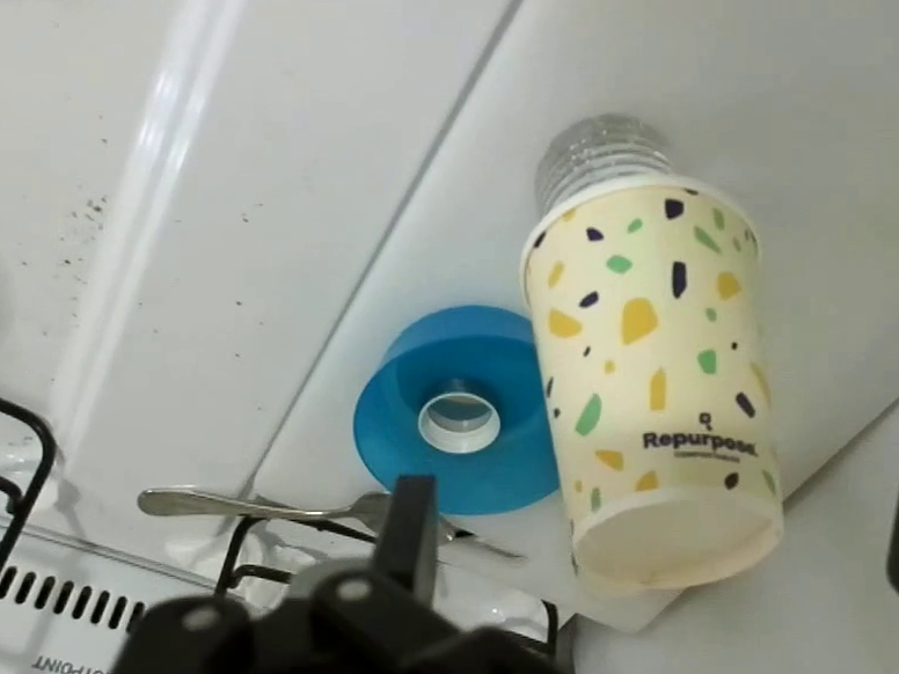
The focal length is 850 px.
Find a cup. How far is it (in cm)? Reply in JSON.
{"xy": [641, 250], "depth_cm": 26.7}
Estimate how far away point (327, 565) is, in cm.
56.7
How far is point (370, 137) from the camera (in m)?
0.392
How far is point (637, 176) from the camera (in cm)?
28.1
